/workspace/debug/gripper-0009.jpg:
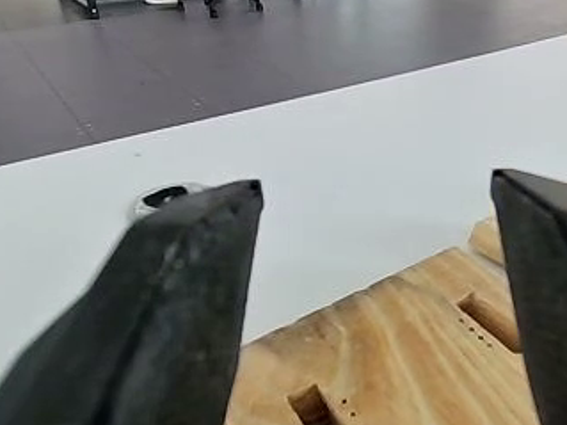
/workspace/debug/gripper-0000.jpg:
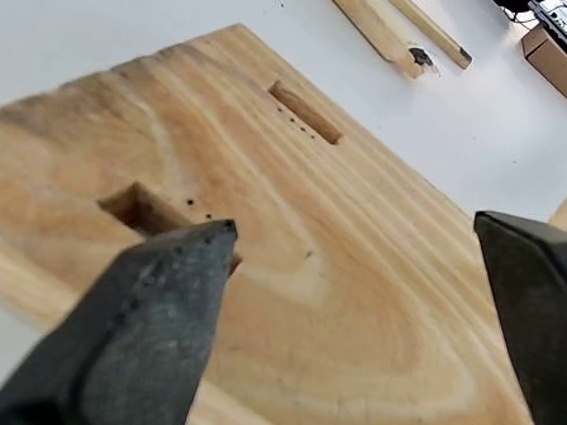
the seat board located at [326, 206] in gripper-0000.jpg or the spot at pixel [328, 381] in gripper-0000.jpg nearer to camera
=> I'd say the spot at pixel [328, 381] in gripper-0000.jpg.
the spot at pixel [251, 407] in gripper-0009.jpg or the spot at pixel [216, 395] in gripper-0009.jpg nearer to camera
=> The spot at pixel [216, 395] in gripper-0009.jpg sits closer.
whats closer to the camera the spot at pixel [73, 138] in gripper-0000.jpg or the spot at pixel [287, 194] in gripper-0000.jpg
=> Should be the spot at pixel [73, 138] in gripper-0000.jpg.
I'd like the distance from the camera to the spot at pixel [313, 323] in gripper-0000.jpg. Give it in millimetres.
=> 117 millimeters or so.
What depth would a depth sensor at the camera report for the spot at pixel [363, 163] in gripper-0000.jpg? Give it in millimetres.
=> 191 millimeters from the camera.
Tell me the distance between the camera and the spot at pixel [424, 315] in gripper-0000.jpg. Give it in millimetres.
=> 144 millimeters, roughly.
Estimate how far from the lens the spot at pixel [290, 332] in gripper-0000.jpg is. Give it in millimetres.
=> 111 millimeters or so.
